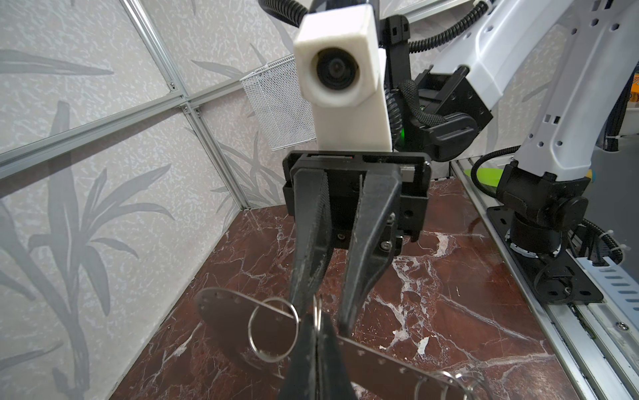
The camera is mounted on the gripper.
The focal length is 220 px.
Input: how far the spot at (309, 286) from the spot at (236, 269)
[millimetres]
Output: 526
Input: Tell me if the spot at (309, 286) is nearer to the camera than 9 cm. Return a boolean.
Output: false
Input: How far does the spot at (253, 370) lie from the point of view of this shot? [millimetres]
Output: 374
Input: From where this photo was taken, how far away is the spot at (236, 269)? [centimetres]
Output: 58.1
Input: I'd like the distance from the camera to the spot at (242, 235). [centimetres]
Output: 69.5
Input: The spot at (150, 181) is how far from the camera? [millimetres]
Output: 582
